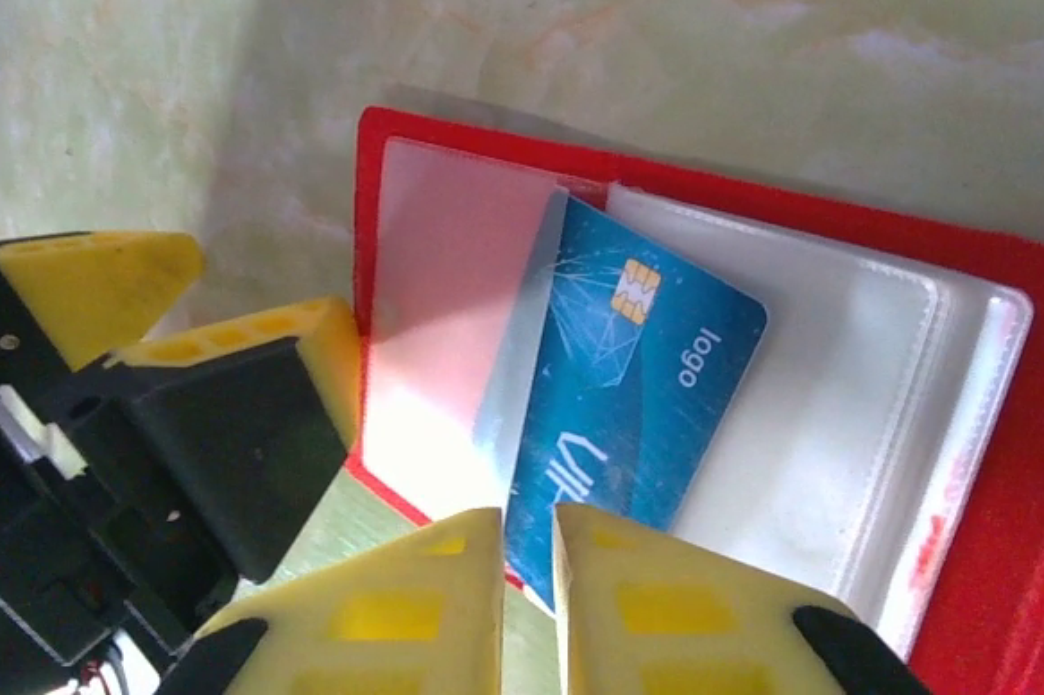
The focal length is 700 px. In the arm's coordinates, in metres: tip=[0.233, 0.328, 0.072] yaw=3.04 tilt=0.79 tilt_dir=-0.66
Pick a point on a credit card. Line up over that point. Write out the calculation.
Credit card: at (638, 393)
Going straight down, the gripper lands at: (697, 448)
Gap right in the picture ≈ -0.012 m
Gap up in the picture ≈ 0.009 m
Picture right, in the arm's axes = (cos(yaw), sin(yaw)) = (cos(3.04), sin(3.04)) = (-0.995, 0.101)
Picture up, in the arm's axes = (-sin(yaw), cos(yaw)) = (-0.101, -0.995)
Move = gap right * picture right + gap up * picture up = -0.012 * (-0.995, 0.101) + 0.009 * (-0.101, -0.995) = (0.011, -0.010) m
Goal = tip + move = (0.233, 0.328) + (0.011, -0.010) = (0.244, 0.318) m
Length of the move = sqrt(0.011^2 + (-0.010)^2) = 0.015 m
Lined up before moving (within 0.02 m)? 0.015 < 0.02, so yes
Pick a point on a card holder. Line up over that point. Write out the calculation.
Card holder: at (992, 604)
Going straight down, the gripper lands at: (697, 448)
Gap right in the picture ≈ 0.045 m
Gap up in the picture ≈ -0.019 m
Picture right, in the arm's axes = (cos(yaw), sin(yaw)) = (cos(3.04), sin(3.04)) = (-0.995, 0.101)
Picture up, in the arm's axes = (-sin(yaw), cos(yaw)) = (-0.101, -0.995)
Move = gap right * picture right + gap up * picture up = 0.045 * (-0.995, 0.101) + (-0.019) * (-0.101, -0.995) = (-0.043, 0.023) m
Goal = tip + move = (0.233, 0.328) + (-0.043, 0.023) = (0.190, 0.351) m
Length of the move = sqrt((-0.043)^2 + 0.023^2) = 0.049 m
Lined up before moving (within 0.02 m)? 0.049 >= 0.02, so no
